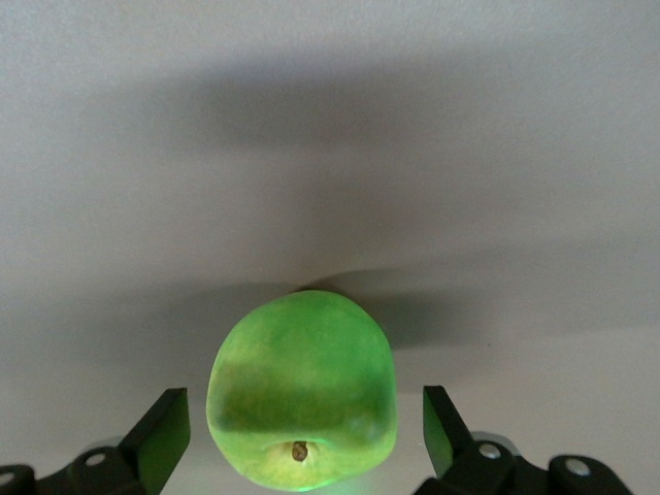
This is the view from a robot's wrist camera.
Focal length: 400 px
the apple depth (from camera) ... 139 millimeters
